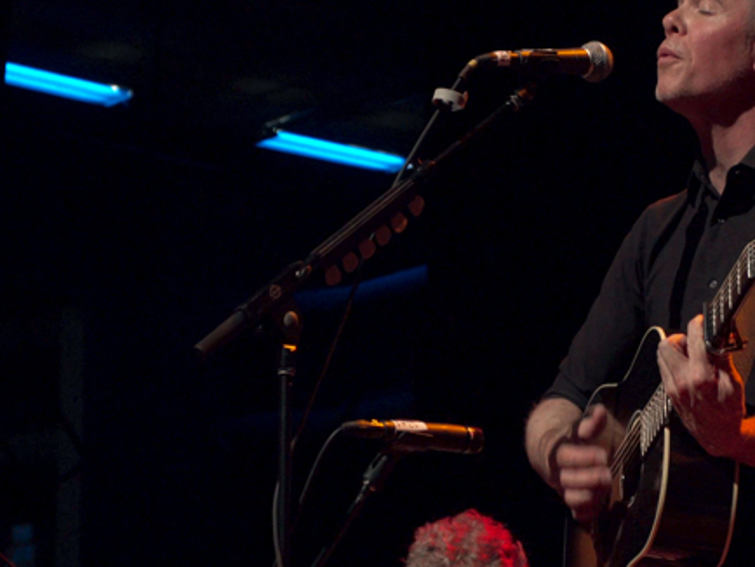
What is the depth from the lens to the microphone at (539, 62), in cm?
487.1
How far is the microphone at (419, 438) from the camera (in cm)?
471.5
